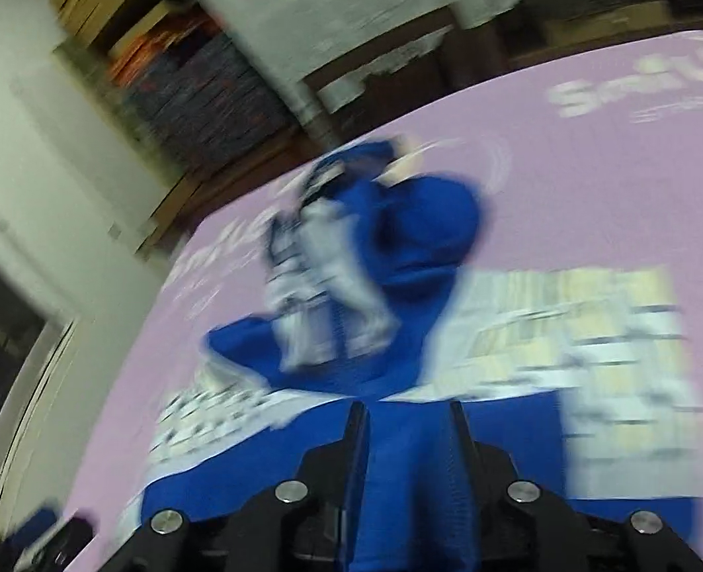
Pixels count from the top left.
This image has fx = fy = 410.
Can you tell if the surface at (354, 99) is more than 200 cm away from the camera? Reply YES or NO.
NO

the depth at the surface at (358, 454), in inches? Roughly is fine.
Looks like 4 in.

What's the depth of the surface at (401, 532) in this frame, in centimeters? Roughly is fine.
15 cm from the camera.

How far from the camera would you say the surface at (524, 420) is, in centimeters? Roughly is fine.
Depth: 15 cm.

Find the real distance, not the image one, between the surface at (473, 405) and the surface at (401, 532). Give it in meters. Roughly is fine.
I get 0.07 m.

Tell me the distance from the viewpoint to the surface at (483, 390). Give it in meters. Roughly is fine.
Around 0.19 m.

